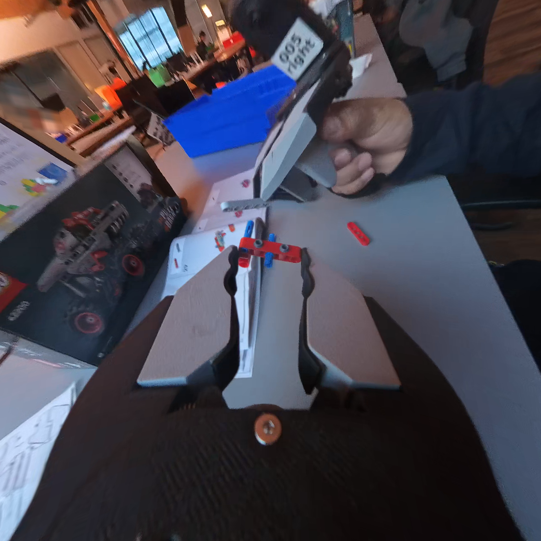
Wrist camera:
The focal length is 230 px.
> Calculate the distance from the red beam assembly at (263, 248) to the open instruction booklet at (199, 257). [cm] Roughly is fine. Digits only.
17
> Does the grey table at (380, 292) appear deeper in the image than the grey beam at (243, 204)? (yes/no)
yes
> The blue pin at (248, 228) vs the blue bin at (234, 117), which is nearer the lens?
blue pin
